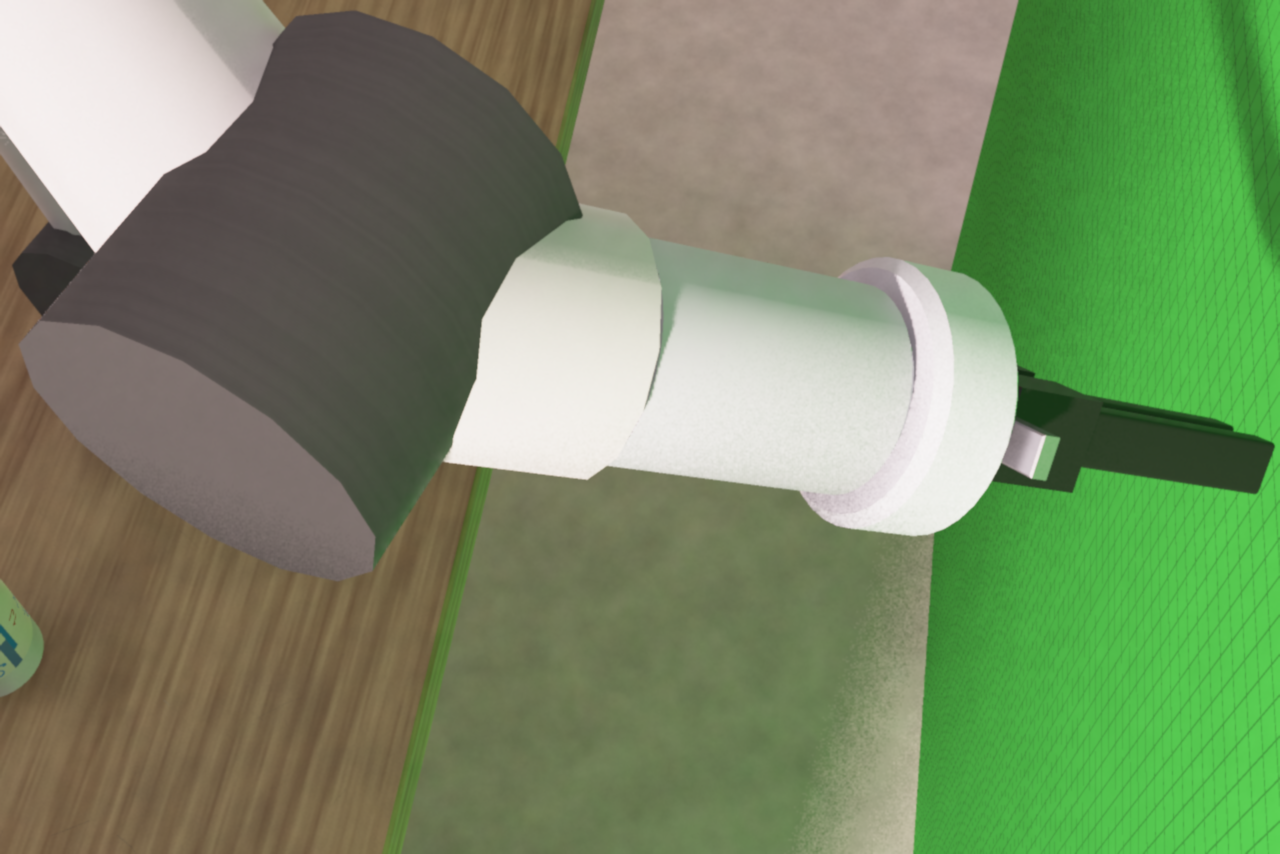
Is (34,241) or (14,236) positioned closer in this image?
(34,241)

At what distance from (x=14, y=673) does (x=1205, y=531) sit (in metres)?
0.52

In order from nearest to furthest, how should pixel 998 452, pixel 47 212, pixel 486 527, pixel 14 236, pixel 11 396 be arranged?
pixel 998 452 < pixel 47 212 < pixel 11 396 < pixel 14 236 < pixel 486 527

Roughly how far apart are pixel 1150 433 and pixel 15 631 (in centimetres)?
49.2

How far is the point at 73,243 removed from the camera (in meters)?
0.68

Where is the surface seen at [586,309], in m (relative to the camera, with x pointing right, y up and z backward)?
(-0.012, 0.026, -0.348)

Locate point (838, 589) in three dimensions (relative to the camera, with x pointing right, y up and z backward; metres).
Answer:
(0.222, -0.181, -1.752)

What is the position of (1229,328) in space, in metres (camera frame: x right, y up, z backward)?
(0.248, 0.041, -0.661)

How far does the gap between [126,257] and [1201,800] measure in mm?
480

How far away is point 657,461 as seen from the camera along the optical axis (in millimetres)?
381

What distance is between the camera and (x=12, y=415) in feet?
2.60

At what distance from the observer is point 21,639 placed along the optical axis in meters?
0.70

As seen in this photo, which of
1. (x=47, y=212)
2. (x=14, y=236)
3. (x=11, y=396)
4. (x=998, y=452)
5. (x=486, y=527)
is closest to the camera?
(x=998, y=452)

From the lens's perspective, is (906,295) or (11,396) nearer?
(906,295)

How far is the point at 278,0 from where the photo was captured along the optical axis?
947 millimetres

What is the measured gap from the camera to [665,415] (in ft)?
1.21

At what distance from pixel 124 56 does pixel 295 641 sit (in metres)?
0.43

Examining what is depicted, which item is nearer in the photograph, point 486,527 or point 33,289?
point 33,289

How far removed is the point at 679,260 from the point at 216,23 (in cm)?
11.7

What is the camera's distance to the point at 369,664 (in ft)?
2.35

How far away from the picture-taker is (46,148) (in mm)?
342

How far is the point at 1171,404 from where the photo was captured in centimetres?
74.6

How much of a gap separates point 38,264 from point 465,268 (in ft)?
1.40
